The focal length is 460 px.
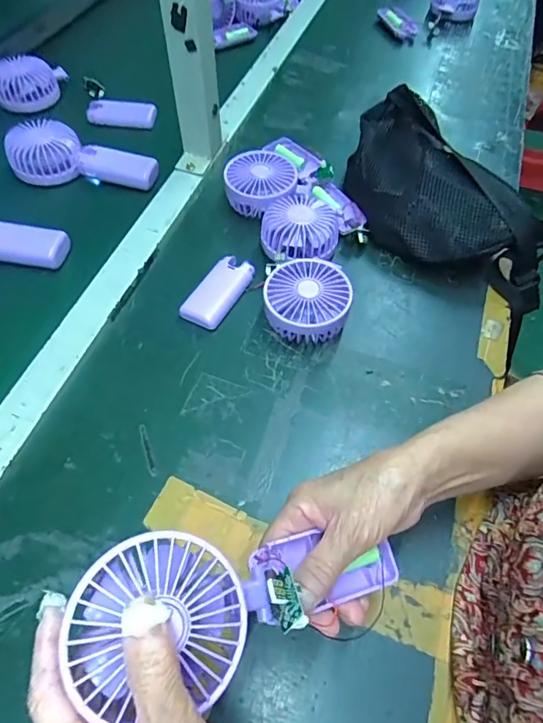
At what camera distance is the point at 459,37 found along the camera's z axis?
33.82 inches

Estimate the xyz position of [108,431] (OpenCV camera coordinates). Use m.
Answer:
(-0.146, 0.063, 0.420)

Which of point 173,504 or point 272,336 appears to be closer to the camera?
point 173,504

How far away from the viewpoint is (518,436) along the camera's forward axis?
1.042ft

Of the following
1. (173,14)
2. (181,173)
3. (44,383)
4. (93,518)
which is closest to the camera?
(93,518)

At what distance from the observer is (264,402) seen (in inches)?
17.15

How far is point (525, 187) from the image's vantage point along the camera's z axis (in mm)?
1669

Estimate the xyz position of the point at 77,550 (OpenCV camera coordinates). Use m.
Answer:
(-0.152, 0.148, 0.369)

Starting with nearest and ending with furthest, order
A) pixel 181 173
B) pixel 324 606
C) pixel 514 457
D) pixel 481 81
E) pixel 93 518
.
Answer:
pixel 324 606 → pixel 514 457 → pixel 93 518 → pixel 181 173 → pixel 481 81

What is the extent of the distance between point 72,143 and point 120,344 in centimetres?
30.2

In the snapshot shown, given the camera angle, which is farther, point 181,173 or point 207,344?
point 181,173

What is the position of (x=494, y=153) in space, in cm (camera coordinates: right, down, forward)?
(32.2, -30.0, 64.9)

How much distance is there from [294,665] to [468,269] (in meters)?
0.43

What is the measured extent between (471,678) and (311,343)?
297 mm

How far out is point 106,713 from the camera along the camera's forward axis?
211 millimetres

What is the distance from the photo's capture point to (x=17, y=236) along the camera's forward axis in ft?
1.72

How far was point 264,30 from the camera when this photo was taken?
2.828ft

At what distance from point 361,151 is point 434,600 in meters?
0.52

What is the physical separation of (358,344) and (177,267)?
23.2 cm

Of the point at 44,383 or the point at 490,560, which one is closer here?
the point at 490,560

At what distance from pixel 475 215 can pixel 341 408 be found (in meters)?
0.25

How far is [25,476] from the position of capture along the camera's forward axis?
399mm

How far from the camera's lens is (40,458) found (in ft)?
1.34
